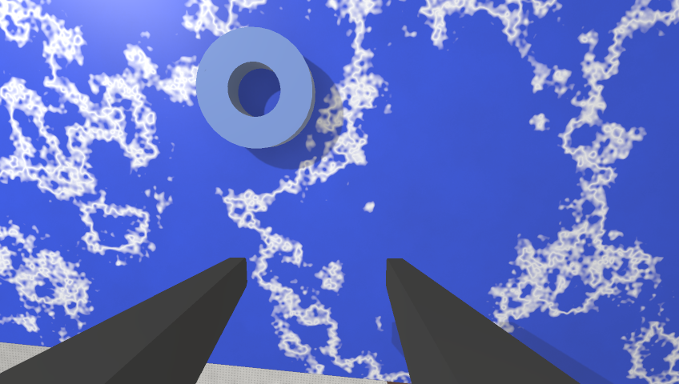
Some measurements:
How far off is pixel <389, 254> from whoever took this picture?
226 mm

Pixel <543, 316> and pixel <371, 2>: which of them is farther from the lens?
pixel <543, 316>

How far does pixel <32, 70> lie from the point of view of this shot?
208 mm

